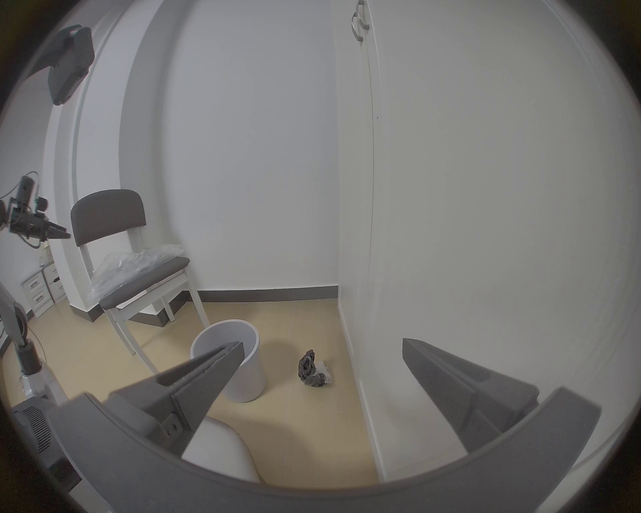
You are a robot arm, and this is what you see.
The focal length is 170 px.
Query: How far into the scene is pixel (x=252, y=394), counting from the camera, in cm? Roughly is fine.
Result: 48 cm
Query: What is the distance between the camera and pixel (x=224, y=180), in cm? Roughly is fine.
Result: 80 cm
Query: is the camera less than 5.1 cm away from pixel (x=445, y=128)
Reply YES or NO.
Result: NO
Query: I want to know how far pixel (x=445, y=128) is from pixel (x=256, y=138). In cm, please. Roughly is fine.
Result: 91 cm
